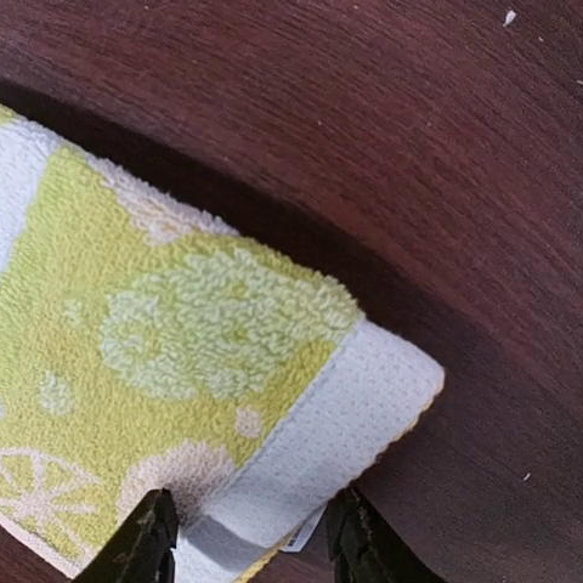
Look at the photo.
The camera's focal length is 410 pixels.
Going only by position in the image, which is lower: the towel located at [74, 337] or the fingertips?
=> the fingertips
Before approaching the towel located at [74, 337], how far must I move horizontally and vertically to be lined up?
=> 39 millimetres to the left, 44 millimetres up
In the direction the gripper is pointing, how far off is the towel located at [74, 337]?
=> ~10 millimetres
